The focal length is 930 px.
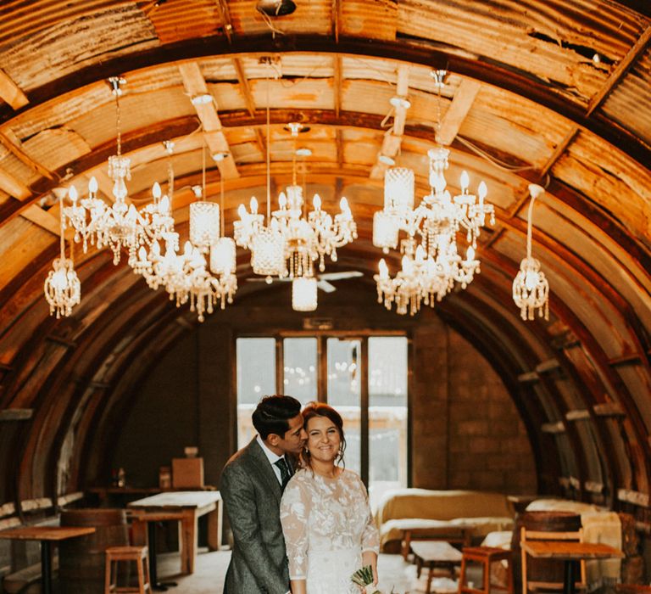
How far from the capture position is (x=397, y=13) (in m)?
5.45

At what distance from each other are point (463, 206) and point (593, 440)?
19.2ft

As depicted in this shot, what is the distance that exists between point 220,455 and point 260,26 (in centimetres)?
1063

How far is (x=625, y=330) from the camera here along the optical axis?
8.54m

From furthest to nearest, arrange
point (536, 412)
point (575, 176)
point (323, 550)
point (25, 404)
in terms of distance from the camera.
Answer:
point (536, 412), point (25, 404), point (575, 176), point (323, 550)

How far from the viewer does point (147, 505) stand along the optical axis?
1183 centimetres

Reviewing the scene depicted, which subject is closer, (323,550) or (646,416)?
(323,550)

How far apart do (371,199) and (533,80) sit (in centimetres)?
456

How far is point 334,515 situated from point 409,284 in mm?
4996

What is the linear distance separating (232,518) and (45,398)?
7734 mm

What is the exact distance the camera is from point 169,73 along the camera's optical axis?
6.53m

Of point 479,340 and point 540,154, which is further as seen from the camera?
point 479,340

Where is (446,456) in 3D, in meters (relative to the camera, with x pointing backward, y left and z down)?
(-15.27, -1.98, 2.61)

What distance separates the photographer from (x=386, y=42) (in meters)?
5.72

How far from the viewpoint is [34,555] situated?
437 inches

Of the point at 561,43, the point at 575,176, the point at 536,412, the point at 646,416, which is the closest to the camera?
the point at 561,43

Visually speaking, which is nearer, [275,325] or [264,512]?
[264,512]

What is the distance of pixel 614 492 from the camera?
10.4 meters

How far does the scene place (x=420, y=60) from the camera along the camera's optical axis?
569cm

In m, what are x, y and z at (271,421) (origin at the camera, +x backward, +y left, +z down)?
(-4.07, 0.24, 0.54)

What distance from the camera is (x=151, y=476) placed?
15531mm

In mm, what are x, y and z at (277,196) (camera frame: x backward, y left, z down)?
(-10125, 521, -1093)

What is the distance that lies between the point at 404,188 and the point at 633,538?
5244mm
